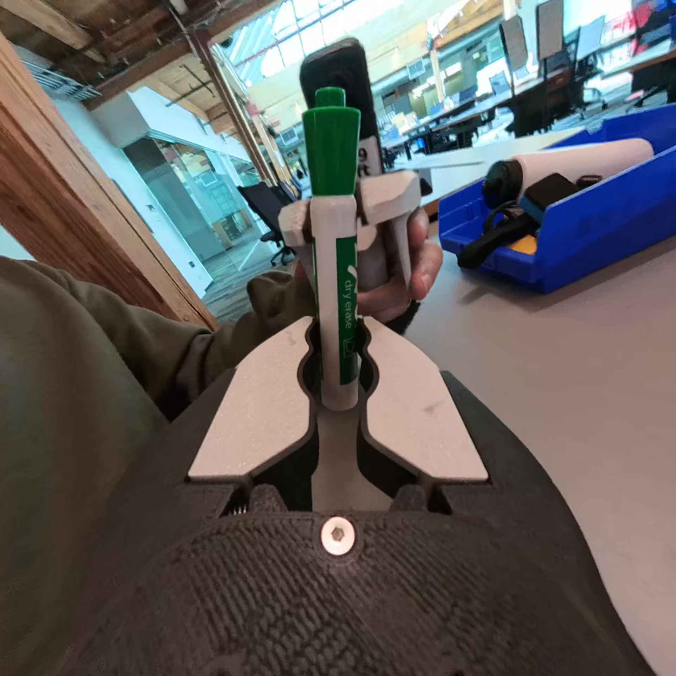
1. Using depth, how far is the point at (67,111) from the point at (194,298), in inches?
190.3 in or so.
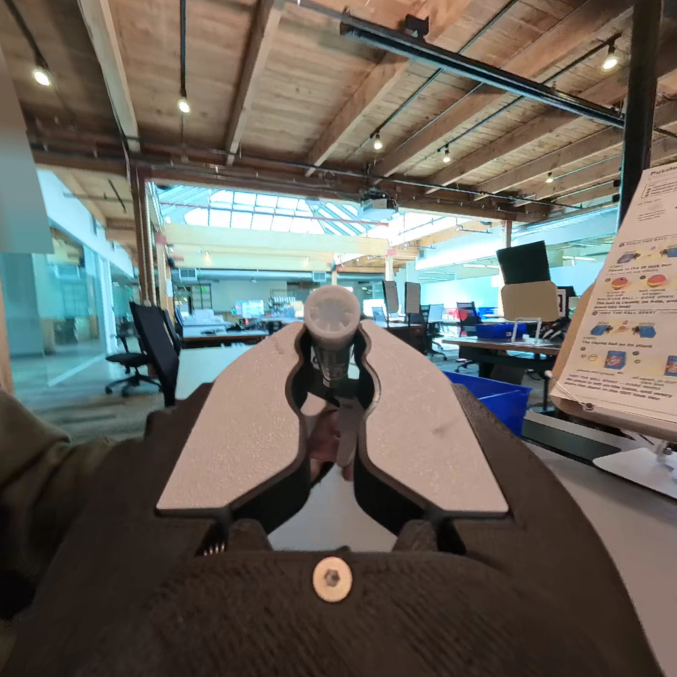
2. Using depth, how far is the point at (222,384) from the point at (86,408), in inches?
167.5 in or so.
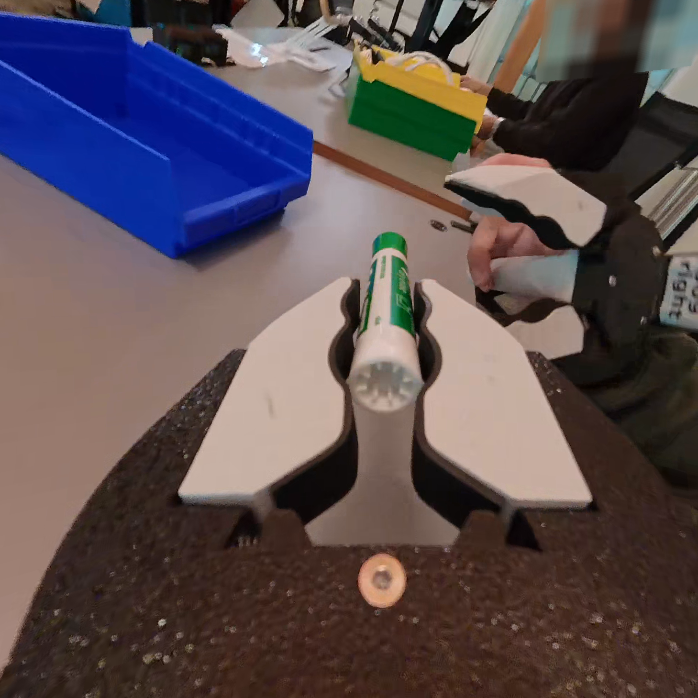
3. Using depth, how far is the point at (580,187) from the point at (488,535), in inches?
7.2 in or so.
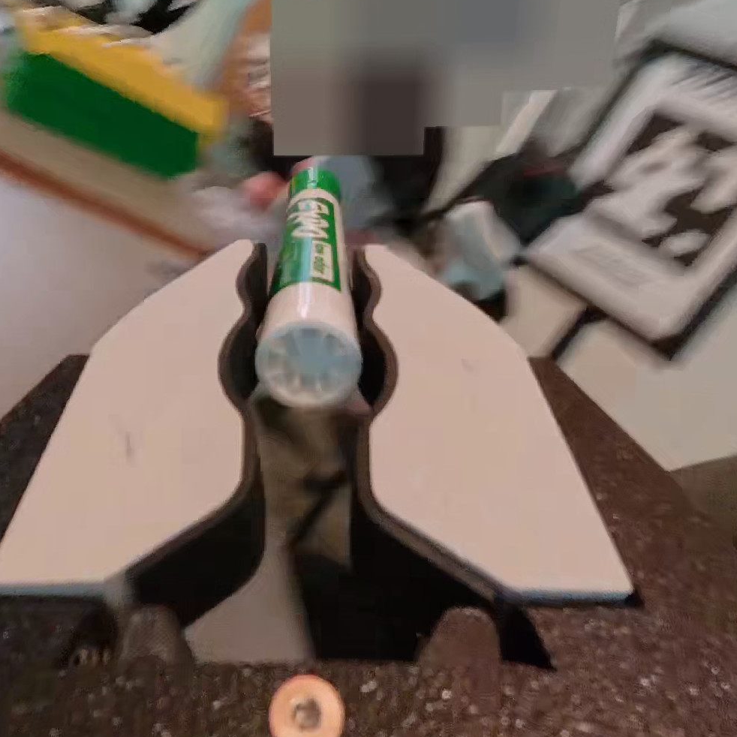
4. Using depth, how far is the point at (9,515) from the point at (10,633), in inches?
0.6 in or so.
